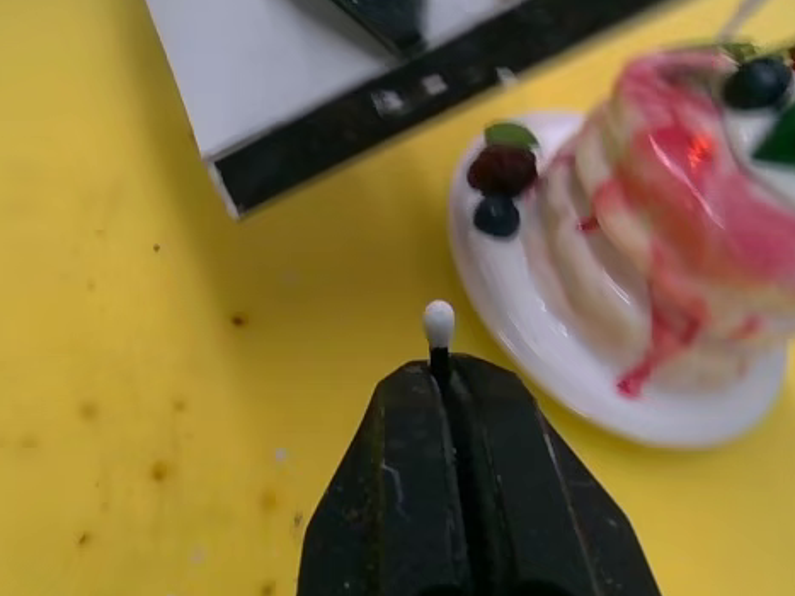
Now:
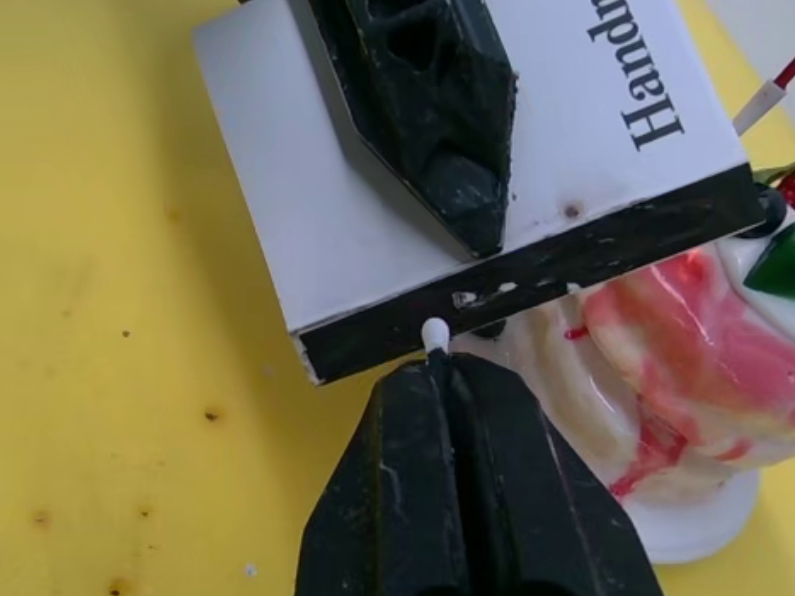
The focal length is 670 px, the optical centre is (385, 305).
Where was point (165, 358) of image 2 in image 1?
[192, 269]
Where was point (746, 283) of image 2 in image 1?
[752, 159]
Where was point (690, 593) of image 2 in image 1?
[713, 478]
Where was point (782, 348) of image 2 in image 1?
[790, 221]
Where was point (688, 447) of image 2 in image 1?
[700, 328]
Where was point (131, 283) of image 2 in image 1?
[157, 203]
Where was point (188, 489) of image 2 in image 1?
[219, 385]
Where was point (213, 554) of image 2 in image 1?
[245, 441]
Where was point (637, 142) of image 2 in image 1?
moved
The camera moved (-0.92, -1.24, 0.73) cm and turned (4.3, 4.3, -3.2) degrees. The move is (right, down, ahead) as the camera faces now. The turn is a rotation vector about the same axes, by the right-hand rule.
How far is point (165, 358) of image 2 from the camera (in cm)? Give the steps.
Same point in image 1: (192, 269)
Lens distortion: small
With the camera's turn undone = (192, 269) rotated by (-4.3, -4.3, 3.2) degrees = (138, 307)
Disparity in y = 307 − 358 = -51 px
Pixels from centre = 307 − 305 = 2 px
Depth = (focal length × move down − pixels from centre × move ahead) / disparity = (670 × (-1.24) − 2 × 0.73) / (-51) = (-830.8 − 1.46) / (-51) = -832.26 / (-51) = 16.3 cm
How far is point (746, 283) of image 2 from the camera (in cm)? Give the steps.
Same point in image 1: (752, 159)
Lens distortion: small
With the camera's turn undone = (752, 159) rotated by (-4.3, -4.3, 3.2) degrees = (691, 234)
Disparity in x = 691 − 746 = -55 px
Pixels from centre = 691 − 385 = 306 px
Depth = (focal length × move right − pixels from centre × move ahead) / disparity = (670 × (-0.92) − 306 × 0.73) / (-55) = (-616.4 − 223.38) / (-55) = -839.78 / (-55) = 15.3 cm
